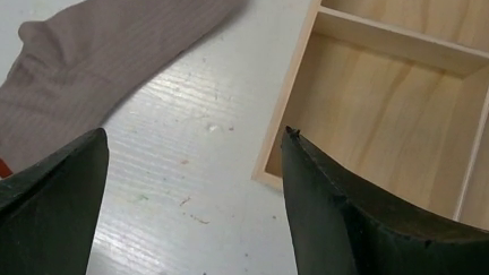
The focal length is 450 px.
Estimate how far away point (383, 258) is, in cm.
6.1
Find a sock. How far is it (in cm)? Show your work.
Position in the image: (109, 44)
Opposite edges: (41, 21), (104, 122)
Size in pixels = √((104 - 41)² + (122 - 21)²) = 119 px
True size ≈ 9.4 cm
Depth = focal length × true size / size in pixels = 450 × 9.4 / 119 = 35.5 cm
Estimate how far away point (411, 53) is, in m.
0.29
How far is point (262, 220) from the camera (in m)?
0.30
